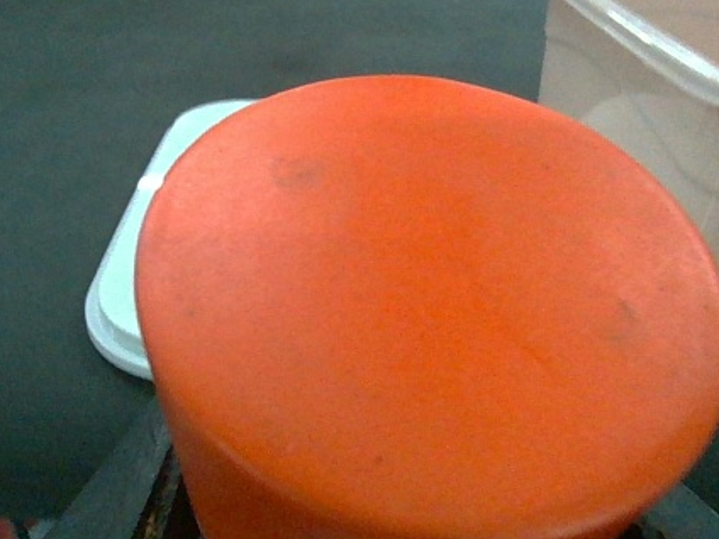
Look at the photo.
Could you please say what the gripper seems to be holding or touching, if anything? Apparently the large orange, round-topped object.
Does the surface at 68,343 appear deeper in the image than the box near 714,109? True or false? true
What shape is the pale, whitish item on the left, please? The visible part looks like a flat rectangle with rounded corners.
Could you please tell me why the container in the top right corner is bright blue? It isn't blue; it's clear or beige.
